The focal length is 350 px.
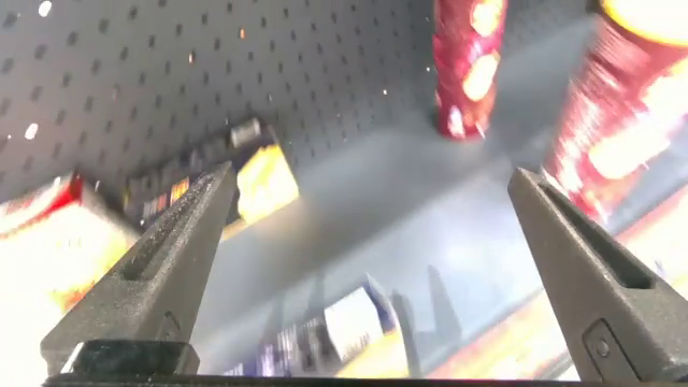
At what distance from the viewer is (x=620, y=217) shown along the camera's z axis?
0.319 m

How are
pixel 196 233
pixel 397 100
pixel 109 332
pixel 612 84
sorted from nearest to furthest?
1. pixel 109 332
2. pixel 196 233
3. pixel 612 84
4. pixel 397 100

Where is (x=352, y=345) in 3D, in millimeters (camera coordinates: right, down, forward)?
(5, 115, 270)

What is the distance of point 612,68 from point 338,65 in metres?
0.271

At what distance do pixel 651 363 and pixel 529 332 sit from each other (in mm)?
221

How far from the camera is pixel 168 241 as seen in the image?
82 millimetres

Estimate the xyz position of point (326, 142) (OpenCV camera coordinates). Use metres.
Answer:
(-0.025, -0.070, 0.466)

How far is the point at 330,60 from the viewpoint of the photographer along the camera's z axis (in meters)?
0.403

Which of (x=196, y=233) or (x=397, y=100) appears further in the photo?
(x=397, y=100)

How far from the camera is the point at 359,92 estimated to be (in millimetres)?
450

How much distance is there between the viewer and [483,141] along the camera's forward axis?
432 mm

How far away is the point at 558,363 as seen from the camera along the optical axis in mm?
241

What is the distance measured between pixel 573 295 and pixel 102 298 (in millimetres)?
104

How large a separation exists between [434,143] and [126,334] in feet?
1.367

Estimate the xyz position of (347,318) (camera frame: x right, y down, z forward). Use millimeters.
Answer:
(2, 100, 287)

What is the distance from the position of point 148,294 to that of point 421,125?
435 mm

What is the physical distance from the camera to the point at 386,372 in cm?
25.4

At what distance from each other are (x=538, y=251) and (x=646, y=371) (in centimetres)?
4.1

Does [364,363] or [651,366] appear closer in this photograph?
[651,366]

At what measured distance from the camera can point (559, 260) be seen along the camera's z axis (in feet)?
0.295

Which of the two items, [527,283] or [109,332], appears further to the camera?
[527,283]

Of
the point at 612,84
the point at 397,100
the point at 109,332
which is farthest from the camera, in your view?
the point at 397,100

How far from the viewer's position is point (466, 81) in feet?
1.247
